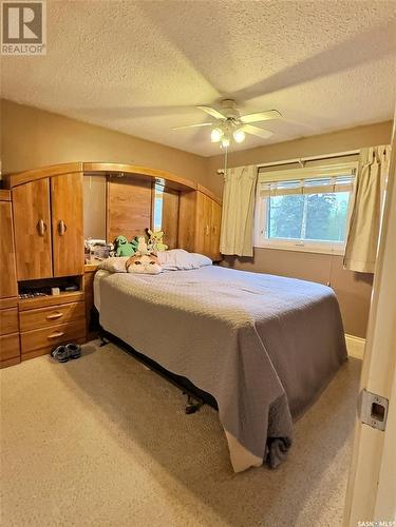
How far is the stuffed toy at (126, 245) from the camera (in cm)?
330.5
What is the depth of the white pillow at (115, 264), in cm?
283.6
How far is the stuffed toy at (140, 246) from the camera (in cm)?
350.5
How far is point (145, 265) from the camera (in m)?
2.891
